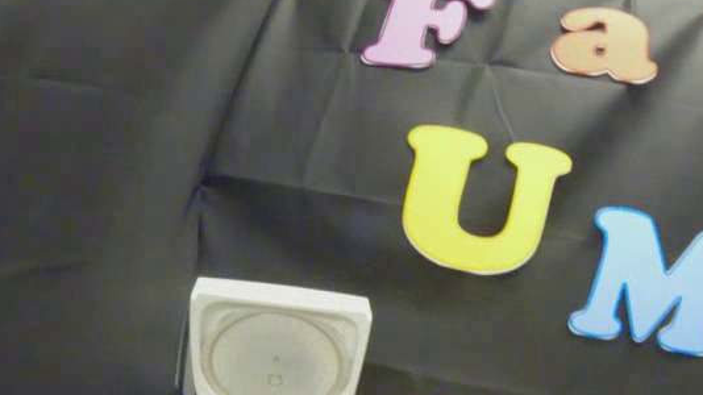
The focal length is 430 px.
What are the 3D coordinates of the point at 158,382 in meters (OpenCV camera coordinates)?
(-0.533, 0.501, 0.917)

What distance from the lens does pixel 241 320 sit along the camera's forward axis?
0.548 meters

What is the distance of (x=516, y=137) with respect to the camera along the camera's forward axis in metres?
0.861

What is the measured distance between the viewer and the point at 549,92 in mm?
847

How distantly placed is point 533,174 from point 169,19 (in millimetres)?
972

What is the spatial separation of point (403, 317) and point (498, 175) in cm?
41.2

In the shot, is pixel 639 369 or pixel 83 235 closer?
pixel 639 369

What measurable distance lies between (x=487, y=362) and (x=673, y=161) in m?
0.654

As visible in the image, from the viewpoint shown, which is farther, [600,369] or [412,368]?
[412,368]

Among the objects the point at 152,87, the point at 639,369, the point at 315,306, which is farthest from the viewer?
the point at 152,87

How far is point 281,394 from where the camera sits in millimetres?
581

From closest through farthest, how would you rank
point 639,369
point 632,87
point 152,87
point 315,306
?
1. point 315,306
2. point 639,369
3. point 632,87
4. point 152,87

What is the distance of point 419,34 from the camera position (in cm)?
100.4

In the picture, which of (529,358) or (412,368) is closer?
(529,358)

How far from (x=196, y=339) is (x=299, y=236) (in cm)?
48.3

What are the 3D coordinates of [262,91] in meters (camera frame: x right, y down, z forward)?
(-0.253, -0.337, 1.119)

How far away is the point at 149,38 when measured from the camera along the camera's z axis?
0.867m

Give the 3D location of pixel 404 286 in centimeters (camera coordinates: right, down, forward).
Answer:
(11.5, 22.0, 89.4)

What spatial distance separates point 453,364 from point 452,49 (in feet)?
2.775

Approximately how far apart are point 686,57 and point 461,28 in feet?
1.826

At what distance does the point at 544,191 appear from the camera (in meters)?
0.813

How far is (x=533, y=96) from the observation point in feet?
2.825

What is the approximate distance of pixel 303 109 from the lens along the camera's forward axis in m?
1.067
